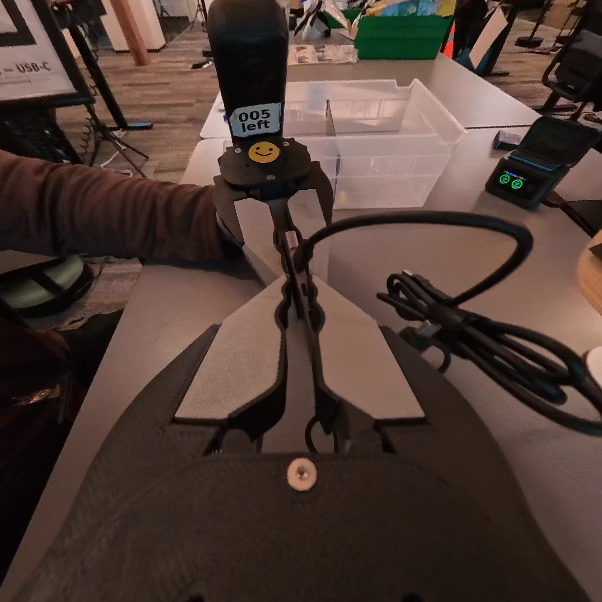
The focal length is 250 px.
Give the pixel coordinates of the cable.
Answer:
(456, 218)

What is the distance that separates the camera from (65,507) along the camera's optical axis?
0.18 m

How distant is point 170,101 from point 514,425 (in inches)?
157.09

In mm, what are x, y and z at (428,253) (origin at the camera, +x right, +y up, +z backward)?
(162, 61, -321)

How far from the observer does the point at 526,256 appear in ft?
0.29

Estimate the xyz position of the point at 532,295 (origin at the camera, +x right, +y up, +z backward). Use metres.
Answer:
(0.255, 0.006, -0.278)

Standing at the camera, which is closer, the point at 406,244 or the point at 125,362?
the point at 125,362

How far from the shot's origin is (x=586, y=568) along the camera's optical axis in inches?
6.12

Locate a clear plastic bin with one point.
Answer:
[374, 146]

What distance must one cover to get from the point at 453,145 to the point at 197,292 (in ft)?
1.13

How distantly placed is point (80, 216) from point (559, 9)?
7657 mm

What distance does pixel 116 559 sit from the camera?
0.130 feet

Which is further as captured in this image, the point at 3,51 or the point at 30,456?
the point at 3,51

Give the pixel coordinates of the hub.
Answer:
(303,303)

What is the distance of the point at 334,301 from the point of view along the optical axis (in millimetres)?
109

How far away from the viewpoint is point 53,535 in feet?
0.56

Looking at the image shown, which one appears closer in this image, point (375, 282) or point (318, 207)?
point (318, 207)

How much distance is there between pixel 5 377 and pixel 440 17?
52.43 inches

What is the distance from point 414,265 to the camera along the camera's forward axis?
0.31m

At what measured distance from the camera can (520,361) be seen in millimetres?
102
